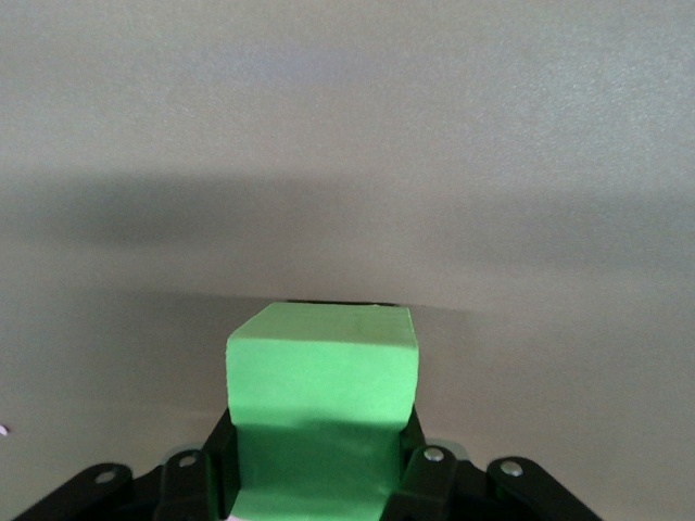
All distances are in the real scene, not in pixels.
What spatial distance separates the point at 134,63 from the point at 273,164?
7.0 cm

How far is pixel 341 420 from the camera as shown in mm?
121

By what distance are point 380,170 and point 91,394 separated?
0.185 m

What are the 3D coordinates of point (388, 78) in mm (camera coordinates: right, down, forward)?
(15, -72, 165)

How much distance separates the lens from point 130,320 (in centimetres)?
20.2

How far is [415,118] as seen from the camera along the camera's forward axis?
0.168m

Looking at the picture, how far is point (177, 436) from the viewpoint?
216 millimetres

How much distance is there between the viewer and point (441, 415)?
20.0 centimetres

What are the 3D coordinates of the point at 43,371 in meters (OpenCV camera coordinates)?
(-0.157, 0.056, 0.214)

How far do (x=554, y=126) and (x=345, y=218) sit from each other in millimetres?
91

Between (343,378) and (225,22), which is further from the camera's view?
(225,22)

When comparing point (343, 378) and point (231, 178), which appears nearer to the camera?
point (343, 378)

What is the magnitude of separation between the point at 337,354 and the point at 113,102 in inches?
5.79

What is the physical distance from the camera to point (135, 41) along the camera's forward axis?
170mm

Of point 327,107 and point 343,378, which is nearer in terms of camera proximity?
point 343,378

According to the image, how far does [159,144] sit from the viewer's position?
18.0 cm

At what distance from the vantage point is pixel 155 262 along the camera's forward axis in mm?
193

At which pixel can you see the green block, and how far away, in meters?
(323, 375), 0.119 meters
